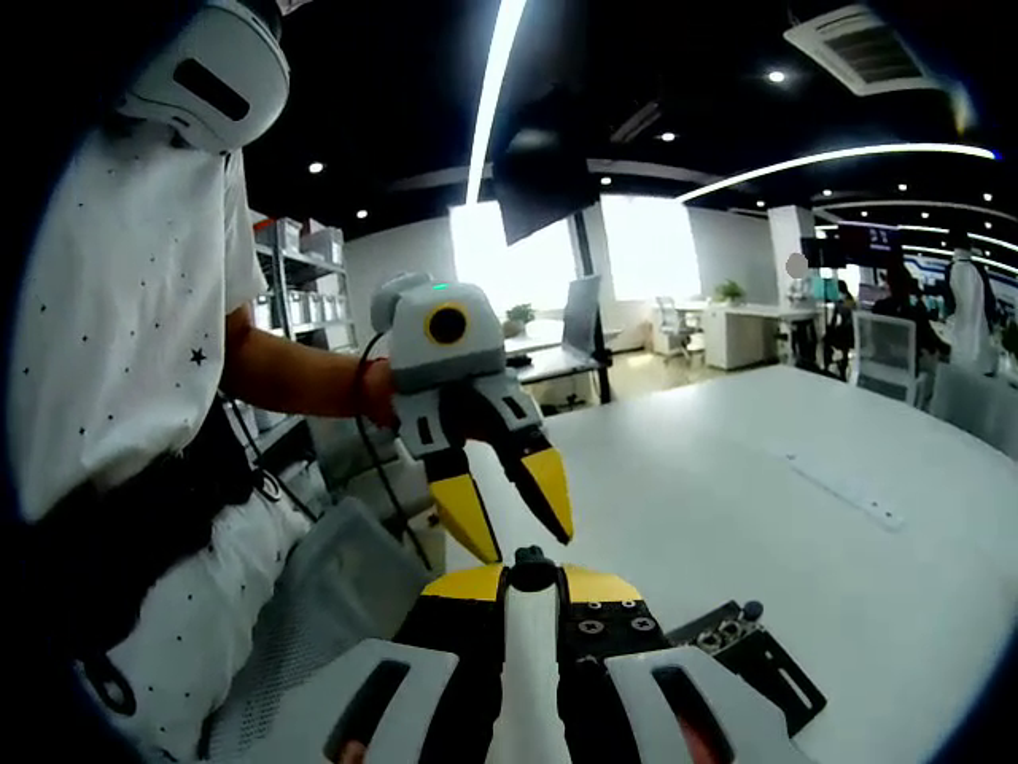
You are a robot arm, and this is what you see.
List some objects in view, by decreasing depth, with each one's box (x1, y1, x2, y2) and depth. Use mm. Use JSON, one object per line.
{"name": "gray mesh chair", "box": [655, 296, 698, 360], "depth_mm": 4161}
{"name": "green potted plant", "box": [716, 279, 746, 304], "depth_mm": 3718}
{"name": "white desk", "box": [701, 304, 816, 369], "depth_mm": 3419}
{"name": "green potted plant", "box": [503, 304, 534, 337], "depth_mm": 3379}
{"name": "white desk", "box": [504, 320, 565, 357], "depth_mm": 3104}
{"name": "metal storage shelf", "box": [256, 221, 356, 347], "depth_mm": 1989}
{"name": "computer monitor", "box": [563, 275, 601, 355], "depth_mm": 1029}
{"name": "gray mesh chair", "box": [205, 498, 431, 764], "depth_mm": 272}

